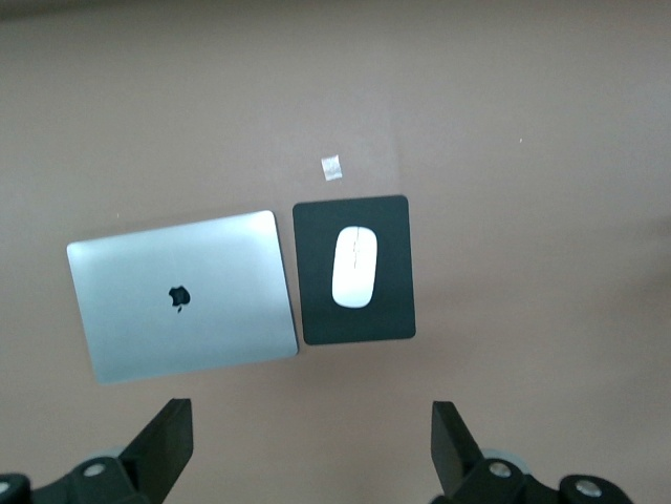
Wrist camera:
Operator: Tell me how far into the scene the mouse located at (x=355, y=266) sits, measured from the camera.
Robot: About 576 millimetres.
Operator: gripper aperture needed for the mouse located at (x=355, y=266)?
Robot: About 59 millimetres.
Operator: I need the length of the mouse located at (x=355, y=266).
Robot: About 115 millimetres.
